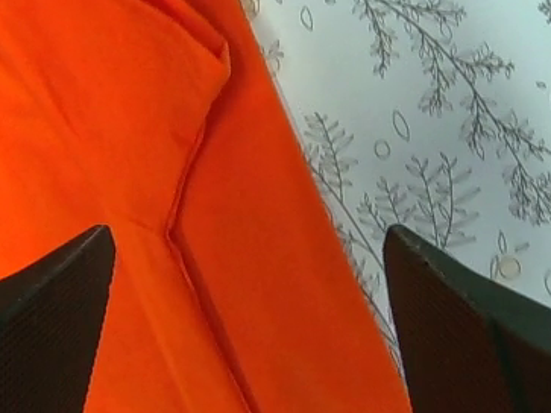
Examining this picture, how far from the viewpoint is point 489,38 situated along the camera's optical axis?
213 millimetres

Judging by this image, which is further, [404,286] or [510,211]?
[510,211]

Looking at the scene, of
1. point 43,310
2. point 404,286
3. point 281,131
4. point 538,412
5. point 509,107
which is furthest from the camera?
point 281,131

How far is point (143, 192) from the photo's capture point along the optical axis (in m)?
0.245

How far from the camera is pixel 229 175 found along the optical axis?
24.0 centimetres

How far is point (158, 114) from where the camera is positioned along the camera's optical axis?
0.794 feet

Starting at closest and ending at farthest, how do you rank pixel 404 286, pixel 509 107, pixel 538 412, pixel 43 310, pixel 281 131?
pixel 538 412 < pixel 43 310 < pixel 404 286 < pixel 509 107 < pixel 281 131

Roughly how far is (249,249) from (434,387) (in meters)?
0.134

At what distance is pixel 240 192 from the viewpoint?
0.240 metres

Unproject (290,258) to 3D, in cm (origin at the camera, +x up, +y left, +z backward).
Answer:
(-2.0, -0.6, -23.7)

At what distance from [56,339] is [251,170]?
0.453ft

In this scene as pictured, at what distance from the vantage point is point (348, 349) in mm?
233

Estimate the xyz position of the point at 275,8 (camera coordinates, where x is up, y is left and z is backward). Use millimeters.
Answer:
(79, 0, -233)

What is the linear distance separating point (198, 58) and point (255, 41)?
0.024m

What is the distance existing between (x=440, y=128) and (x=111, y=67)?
0.136m

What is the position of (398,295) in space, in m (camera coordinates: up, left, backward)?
(-0.020, -0.028, -0.140)

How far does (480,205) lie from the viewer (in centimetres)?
21.9

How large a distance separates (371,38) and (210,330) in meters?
0.132

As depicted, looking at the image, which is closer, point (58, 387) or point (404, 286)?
point (58, 387)

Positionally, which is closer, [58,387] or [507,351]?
[507,351]

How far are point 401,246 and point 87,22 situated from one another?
0.580 ft

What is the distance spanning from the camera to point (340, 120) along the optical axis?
230mm

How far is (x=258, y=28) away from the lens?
0.236 metres
